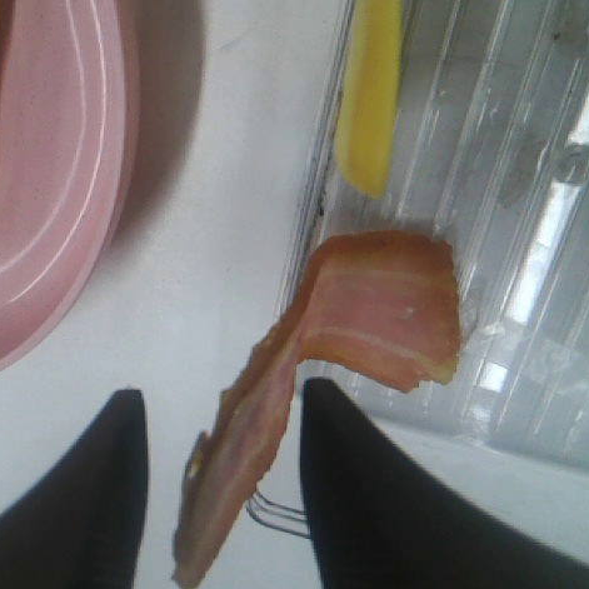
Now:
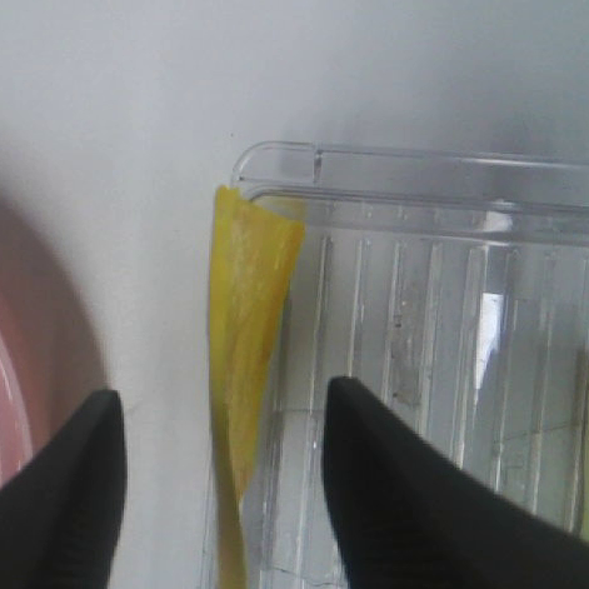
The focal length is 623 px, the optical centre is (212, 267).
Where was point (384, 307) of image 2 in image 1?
out of view
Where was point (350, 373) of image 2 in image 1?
[503, 9]
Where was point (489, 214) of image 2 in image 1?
out of view
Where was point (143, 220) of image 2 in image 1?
out of view
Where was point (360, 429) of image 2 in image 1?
on the gripper
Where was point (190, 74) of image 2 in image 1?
out of view
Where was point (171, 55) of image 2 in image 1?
out of view
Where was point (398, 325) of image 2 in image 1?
out of view
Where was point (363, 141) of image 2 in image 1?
out of view
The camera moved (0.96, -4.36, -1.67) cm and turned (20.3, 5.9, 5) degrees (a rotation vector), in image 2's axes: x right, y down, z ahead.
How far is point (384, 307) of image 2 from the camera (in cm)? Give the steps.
In image 1: out of view, so can't triangulate
Estimated depth: about 19.7 cm
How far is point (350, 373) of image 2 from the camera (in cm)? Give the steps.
In image 1: (503, 9)
Lens distortion: small
With the camera's turn undone = (503, 9) rotated by (-20.3, -5.9, -5) degrees = (397, 229)
Parallax in y = 229 - 373 = -144 px
Pixels from centre = 229 - 267 = -38 px
Depth = (focal length * move down - pixels from centre * move ahead) / parallax = (623 * (-4.36) - (-38) * (-1.67)) / (-144) = (-2716.28 - 63.46) / (-144) = -2779.74 / (-144) = 19.3 cm
